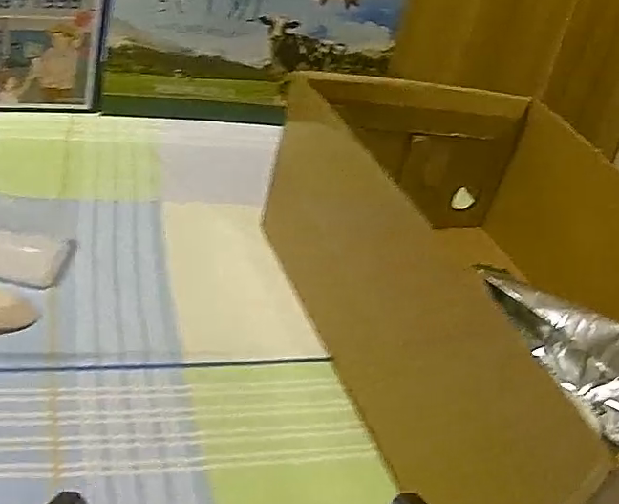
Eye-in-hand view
Find the depth of point (503, 345).
=> 285 mm
From where this photo was taken, how far away is point (98, 449)?
=> 340 mm
What is the depth value of point (134, 69)?
=> 617 mm
Please report the distance between the lens and point (536, 463).
=> 266 mm
How far does the camera sit from point (221, 360)?
=> 416 mm
